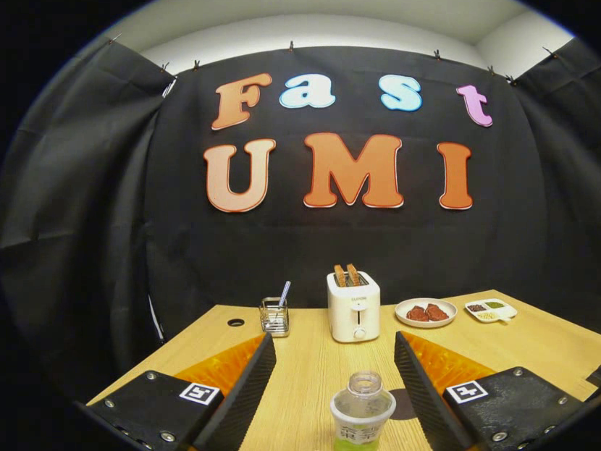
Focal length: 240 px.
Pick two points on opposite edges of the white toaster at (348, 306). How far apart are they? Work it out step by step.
True size ≈ 12.0 cm
Edges: (328, 308), (379, 305)
Size in the image = √((379 − 328)² + (308 − 305)²) = 51 px
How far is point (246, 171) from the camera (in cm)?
77.8
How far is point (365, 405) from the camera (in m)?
0.149
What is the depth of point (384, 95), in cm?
80.0
